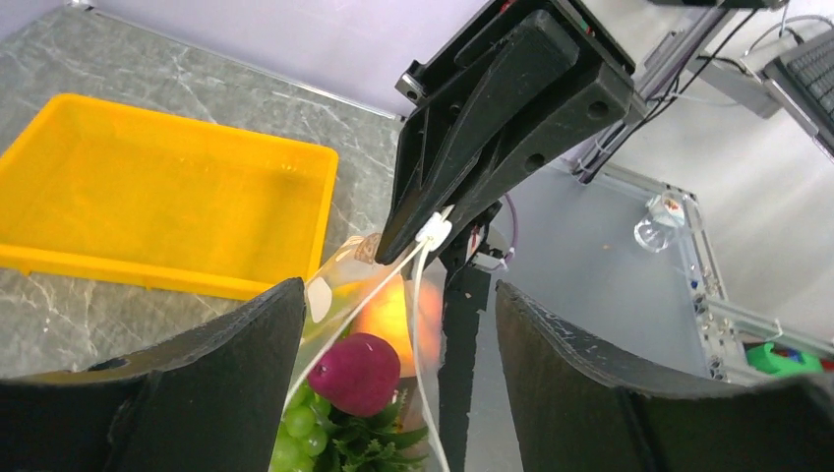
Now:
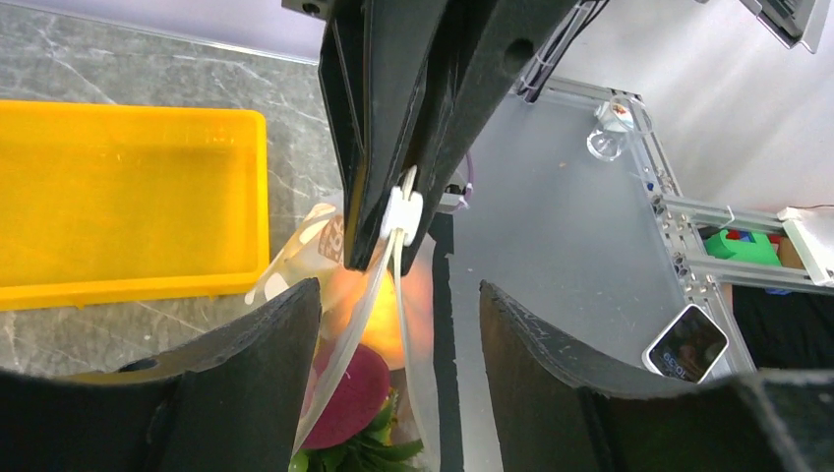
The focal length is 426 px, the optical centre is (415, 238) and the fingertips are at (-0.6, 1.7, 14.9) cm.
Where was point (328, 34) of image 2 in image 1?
[419, 114]
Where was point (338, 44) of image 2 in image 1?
[425, 123]
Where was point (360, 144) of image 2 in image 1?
[419, 182]
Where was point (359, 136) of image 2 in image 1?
[421, 177]
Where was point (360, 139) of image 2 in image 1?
[421, 179]
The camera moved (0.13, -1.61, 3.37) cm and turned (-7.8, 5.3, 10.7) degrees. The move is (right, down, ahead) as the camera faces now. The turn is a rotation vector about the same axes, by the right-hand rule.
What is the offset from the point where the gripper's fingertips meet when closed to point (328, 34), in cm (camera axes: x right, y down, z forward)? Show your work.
Match in image 1: (419, 114)
Lens distortion: small
With the camera's turn undone = (419, 114) rotated by (7.8, -5.3, -10.7) degrees = (349, 53)
Parallax in x = 349 - 328 = 21 px
Pixels from centre = 349 - 415 = -66 px
Depth = (focal length * move right - pixels from centre * move ahead) / parallax = (426 * 0.13 - (-66) * 3.37) / 21 = (55.38 - (-222.42)) / 21 = 277.8 / 21 = 13.2 cm
Right of the camera = (x - centre x) * depth / focal length = (328 - 415) * 13.2 / 426 = -2.7 cm
Down from the camera = (y - centre y) * depth / focal length = (34 - 238) * 13.2 / 426 = -6.3 cm
From the fingertips = (right, down, depth) - fingertips = (-2.7, -6.3, 13.2) - (-0.6, 1.7, 14.9) = (-2.1, -8.0, -1.7) cm
If I closed now, would that point be between the fingertips? no
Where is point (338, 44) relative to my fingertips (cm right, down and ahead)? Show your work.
Match in image 1: (425, 123)
Lens distortion: small
With the camera's turn undone = (425, 123) rotated by (7.8, -5.3, -10.7) degrees = (357, 62)
Parallax in x = 357 - 338 = 19 px
Pixels from centre = 357 - 415 = -58 px
Depth = (focal length * move right - pixels from centre * move ahead) / parallax = (426 * 0.13 - (-58) * 3.37) / 19 = (55.38 - (-195.46)) / 19 = 250.84 / 19 = 13.2 cm
Right of the camera = (x - centre x) * depth / focal length = (338 - 415) * 13.2 / 426 = -2.4 cm
Down from the camera = (y - centre y) * depth / focal length = (44 - 238) * 13.2 / 426 = -6.0 cm
From the fingertips = (right, down, depth) - fingertips = (-2.4, -6.0, 13.2) - (-0.6, 1.7, 14.9) = (-1.8, -7.7, -1.7) cm
If I closed now, would that point be between the fingertips? no
